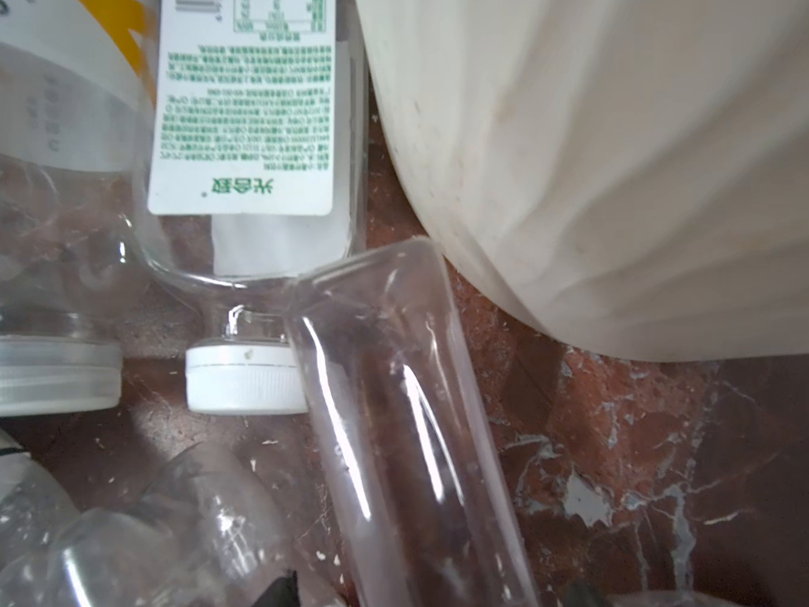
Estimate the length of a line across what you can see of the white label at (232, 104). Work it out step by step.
True span ≈ 5.2 cm
Edge pixels: (157, 104), (334, 105)
Apparent span = √((334 − 157)² + (105 − 104)²) = 177 px
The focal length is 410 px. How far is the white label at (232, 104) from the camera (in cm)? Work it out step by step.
Distance from the camera = focal length × true span ÷ apparent span = 410 × 5.2 ÷ 177 = 12.0 cm
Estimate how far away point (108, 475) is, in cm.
14.9
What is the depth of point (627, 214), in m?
0.06
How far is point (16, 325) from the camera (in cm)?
11.3
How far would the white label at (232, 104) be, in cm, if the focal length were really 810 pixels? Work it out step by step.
Distance from the camera = focal length × true span ÷ apparent span = 810 × 5.2 ÷ 177 = 23.8 cm
